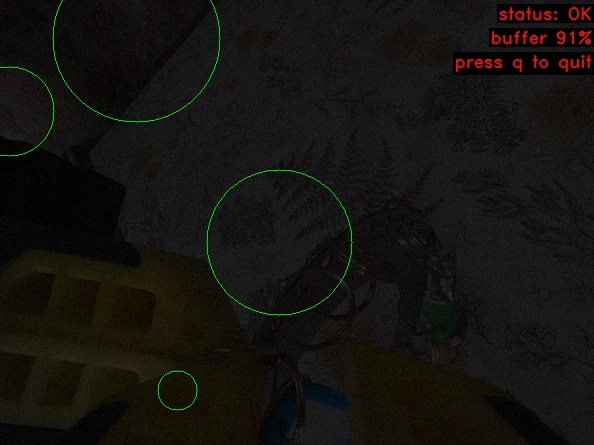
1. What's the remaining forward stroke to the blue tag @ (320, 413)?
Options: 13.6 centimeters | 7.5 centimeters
7.5 centimeters
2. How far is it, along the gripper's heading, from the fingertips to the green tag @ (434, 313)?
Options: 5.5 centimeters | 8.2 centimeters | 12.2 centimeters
8.2 centimeters
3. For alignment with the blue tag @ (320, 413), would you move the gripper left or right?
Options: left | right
right
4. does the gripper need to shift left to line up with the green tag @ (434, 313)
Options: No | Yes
No
